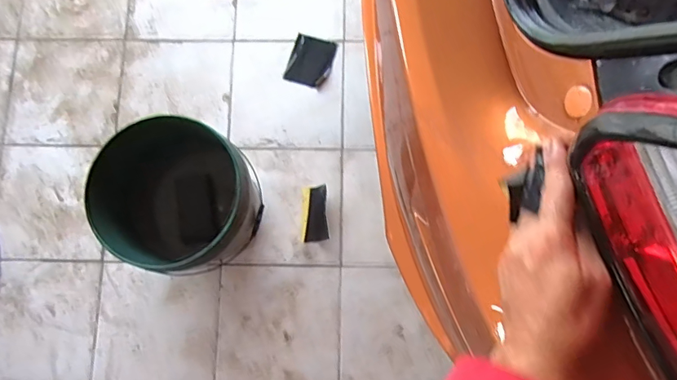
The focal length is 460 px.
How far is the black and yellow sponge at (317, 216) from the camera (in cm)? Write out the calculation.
Edge pixels: (313, 186), (315, 242)
True size ≈ 13.9 cm
Apparent size = √((315 − 313)² + (242 − 186)²) = 56 px
Distance from the camera = focal length × true size / apparent size = 460 × 13.9 / 56 = 114.2 cm
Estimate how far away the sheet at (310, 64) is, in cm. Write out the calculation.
Edge pixels: (317, 38), (304, 85)
True size ≈ 13.1 cm
Apparent size = √((317 − 304)² + (85 − 38)²) = 49 px
Distance from the camera = focal length × true size / apparent size = 460 × 13.1 / 49 = 123.0 cm
